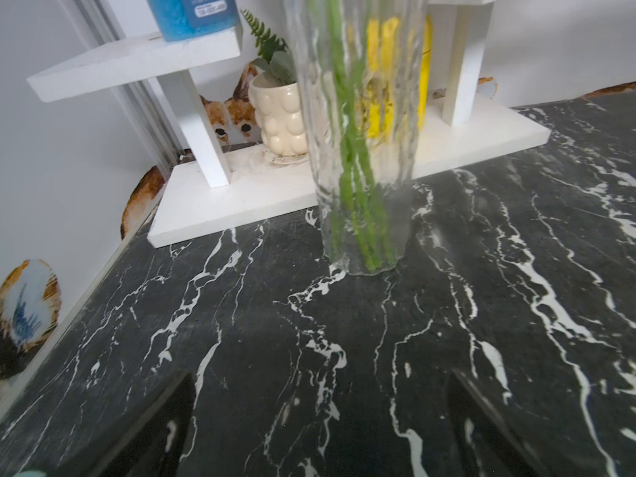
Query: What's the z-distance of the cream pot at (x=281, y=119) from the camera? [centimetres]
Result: 32.3
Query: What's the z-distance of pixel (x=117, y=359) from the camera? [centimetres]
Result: 21.0
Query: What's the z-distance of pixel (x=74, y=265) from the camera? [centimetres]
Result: 31.6
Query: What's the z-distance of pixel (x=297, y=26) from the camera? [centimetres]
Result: 12.4
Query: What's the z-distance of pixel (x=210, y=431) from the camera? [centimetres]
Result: 16.8
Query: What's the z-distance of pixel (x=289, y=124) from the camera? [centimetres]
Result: 31.8
